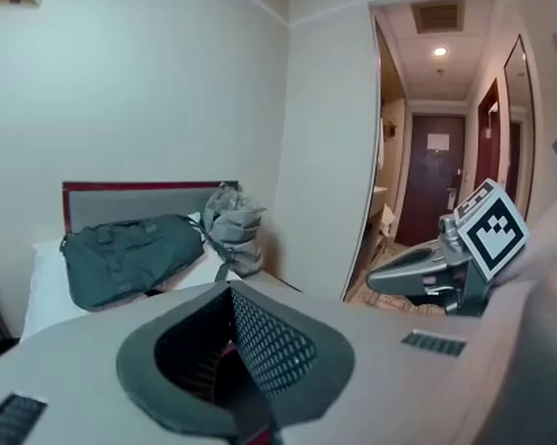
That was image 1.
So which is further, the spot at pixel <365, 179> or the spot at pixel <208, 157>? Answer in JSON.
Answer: {"estimate": "spot at pixel <365, 179>"}
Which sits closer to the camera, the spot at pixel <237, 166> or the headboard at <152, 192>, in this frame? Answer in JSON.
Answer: {"estimate": "headboard at <152, 192>"}
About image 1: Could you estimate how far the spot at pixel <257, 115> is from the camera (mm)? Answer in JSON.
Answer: {"estimate_mm": 1161}
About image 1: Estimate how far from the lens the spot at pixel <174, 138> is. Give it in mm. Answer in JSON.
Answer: {"estimate_mm": 779}
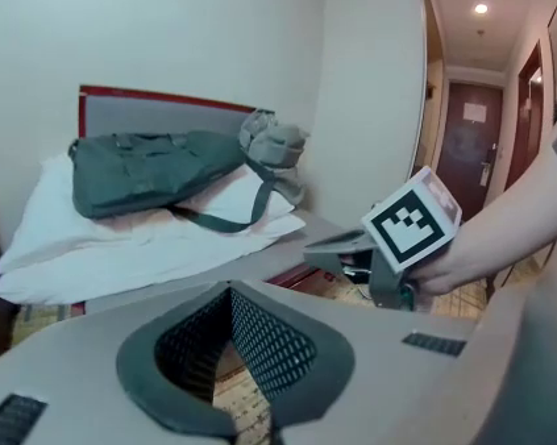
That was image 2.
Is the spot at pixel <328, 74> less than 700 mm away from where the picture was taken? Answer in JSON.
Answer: {"estimate": false}
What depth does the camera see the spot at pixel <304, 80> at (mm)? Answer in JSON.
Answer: {"estimate_mm": 1079}
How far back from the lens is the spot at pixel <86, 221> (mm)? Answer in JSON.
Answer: {"estimate_mm": 308}
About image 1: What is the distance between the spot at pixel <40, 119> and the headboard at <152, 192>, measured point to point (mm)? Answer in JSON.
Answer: {"estimate_mm": 554}
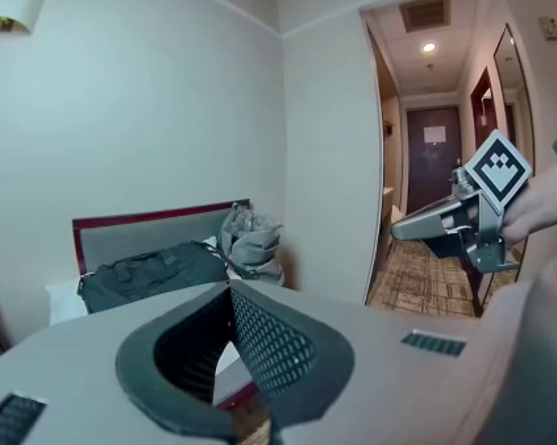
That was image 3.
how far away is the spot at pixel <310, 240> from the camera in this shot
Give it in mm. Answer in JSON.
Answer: {"estimate_mm": 1529}
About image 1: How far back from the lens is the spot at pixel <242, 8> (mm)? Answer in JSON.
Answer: {"estimate_mm": 804}
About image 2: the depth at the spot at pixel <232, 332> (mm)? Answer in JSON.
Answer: {"estimate_mm": 105}
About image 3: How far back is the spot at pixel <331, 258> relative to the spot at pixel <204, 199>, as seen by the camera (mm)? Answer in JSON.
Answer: {"estimate_mm": 526}
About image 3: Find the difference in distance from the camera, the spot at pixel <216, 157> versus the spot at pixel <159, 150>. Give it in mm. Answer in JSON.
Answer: {"estimate_mm": 249}
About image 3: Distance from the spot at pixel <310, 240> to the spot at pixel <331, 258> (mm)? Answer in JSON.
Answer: {"estimate_mm": 197}
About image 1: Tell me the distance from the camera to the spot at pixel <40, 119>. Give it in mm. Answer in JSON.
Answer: {"estimate_mm": 315}
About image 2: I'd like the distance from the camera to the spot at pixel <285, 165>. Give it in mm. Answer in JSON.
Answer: {"estimate_mm": 762}
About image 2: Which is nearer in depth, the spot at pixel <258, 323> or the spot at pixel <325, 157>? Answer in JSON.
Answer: {"estimate": "spot at pixel <258, 323>"}
